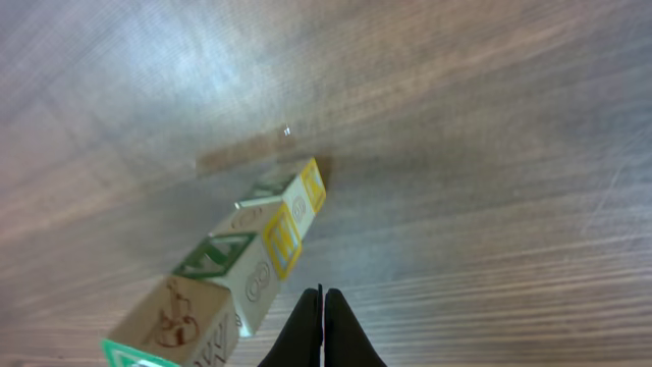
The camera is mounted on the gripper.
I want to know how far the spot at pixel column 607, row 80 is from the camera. about 16.1 centimetres
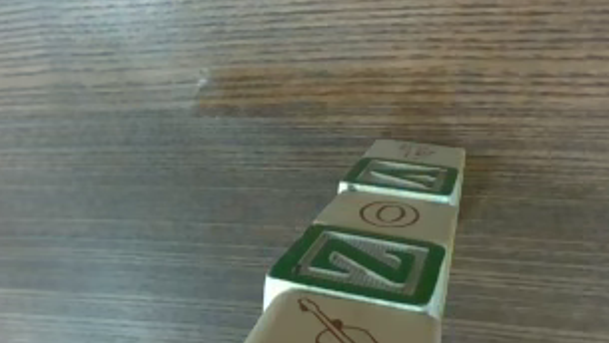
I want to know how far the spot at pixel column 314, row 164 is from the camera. about 23.8 centimetres
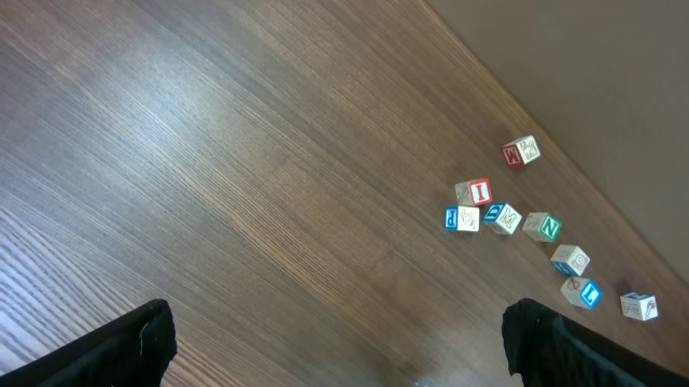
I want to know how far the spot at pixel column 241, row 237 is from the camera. about 38.7 centimetres
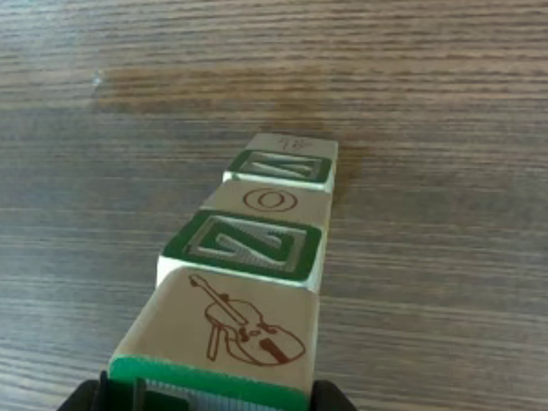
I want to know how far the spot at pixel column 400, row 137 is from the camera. about 22.1 centimetres
